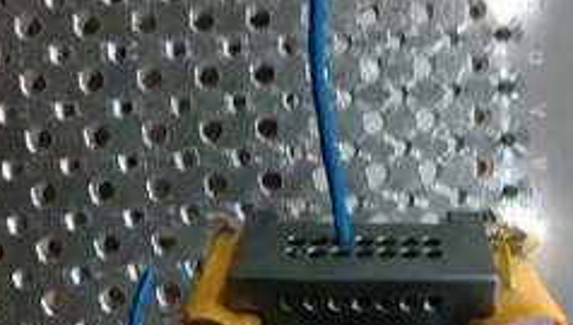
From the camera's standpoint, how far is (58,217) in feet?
0.942

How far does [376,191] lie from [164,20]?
0.104 m

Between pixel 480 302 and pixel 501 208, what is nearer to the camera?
pixel 480 302

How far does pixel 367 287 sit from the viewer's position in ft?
0.376

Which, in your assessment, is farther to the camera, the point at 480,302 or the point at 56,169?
the point at 56,169

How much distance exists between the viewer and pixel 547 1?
0.934ft

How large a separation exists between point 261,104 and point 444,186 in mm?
79

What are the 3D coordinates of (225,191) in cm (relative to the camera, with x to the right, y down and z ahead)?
(-2.4, 1.1, 28.5)

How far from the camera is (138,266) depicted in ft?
0.940

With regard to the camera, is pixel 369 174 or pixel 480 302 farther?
pixel 369 174

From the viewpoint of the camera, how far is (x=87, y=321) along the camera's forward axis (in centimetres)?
28.8

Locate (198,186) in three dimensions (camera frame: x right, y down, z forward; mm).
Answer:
(-34, 10, 286)

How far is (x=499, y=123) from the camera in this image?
0.929 ft

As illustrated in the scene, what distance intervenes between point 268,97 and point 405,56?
0.056 meters

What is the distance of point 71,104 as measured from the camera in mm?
288

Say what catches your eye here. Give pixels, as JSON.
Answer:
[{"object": "blue cable", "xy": [319, 73]}, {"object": "connector", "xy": [357, 270]}]

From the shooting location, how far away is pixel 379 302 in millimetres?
116

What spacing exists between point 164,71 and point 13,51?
0.184 feet
